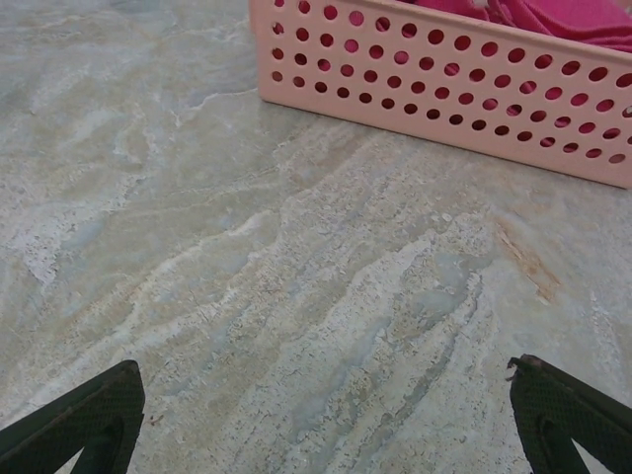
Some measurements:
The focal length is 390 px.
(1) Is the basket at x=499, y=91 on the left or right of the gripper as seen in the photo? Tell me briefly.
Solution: right
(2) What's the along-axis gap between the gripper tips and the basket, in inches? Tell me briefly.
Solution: 7.1 in from the fingertips.
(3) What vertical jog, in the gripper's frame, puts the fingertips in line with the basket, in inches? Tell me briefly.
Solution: Should be 2.0 in up.
